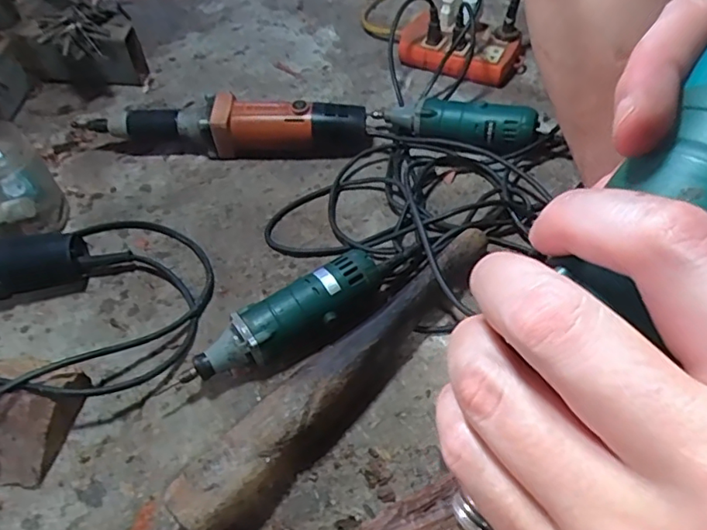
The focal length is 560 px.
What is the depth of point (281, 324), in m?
0.520
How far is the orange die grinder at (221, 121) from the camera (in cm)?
74.4
